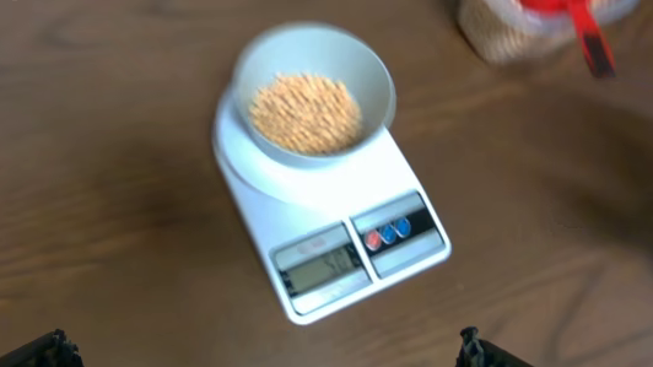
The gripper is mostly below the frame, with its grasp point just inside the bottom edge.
What would it take, sideways and vertically, for the arm to point at the bowl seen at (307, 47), in cm?
Answer: 3.0 cm right; 5.6 cm up
How far must the arm move sideways so the gripper is aligned with the red scoop, in cm?
Answer: 27.3 cm right
distance from fingertips to the display, in cm?
Answer: 23.2 cm
